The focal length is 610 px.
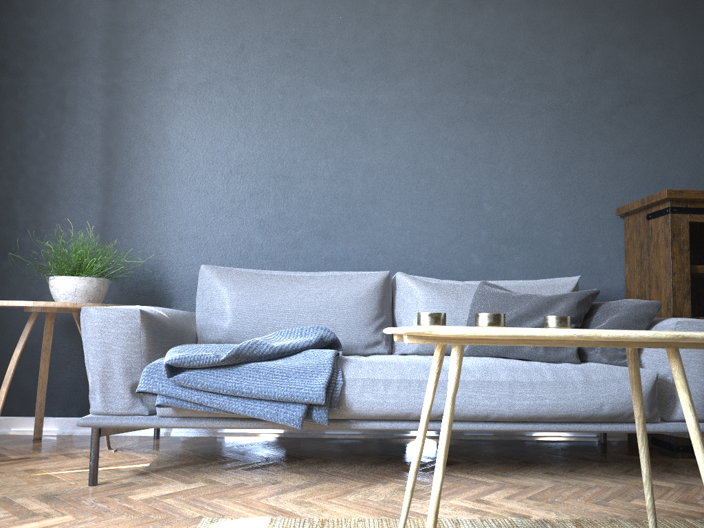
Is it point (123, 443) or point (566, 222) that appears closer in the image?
point (123, 443)

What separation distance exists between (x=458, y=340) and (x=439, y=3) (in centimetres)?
243

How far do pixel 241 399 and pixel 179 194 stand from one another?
4.60ft

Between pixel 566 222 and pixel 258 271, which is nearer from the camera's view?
pixel 258 271

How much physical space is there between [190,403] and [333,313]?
827 mm

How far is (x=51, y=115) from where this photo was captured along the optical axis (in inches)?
118

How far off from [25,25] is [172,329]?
1861mm

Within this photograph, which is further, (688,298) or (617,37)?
(617,37)

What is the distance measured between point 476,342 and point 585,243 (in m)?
2.04

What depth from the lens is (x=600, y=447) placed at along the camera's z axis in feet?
9.30

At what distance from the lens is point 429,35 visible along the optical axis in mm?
3161

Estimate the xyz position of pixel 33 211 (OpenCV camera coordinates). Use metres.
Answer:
(-1.55, -0.30, 2.96)

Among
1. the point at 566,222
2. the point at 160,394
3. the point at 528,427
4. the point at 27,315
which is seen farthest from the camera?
the point at 566,222

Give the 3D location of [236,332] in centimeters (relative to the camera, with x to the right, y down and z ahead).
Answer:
(-49, 25, 258)

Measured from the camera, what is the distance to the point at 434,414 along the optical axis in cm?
204

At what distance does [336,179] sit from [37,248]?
1492 millimetres

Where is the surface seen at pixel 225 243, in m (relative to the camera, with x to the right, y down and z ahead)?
(-0.63, -0.15, 3.01)

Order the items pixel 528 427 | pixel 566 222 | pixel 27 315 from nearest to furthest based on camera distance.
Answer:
pixel 528 427 → pixel 27 315 → pixel 566 222

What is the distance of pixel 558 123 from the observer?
3165 millimetres

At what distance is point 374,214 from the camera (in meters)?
3.07

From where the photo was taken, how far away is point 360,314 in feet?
8.67

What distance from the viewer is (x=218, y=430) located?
2.92 meters

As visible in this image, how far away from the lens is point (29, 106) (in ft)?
9.85
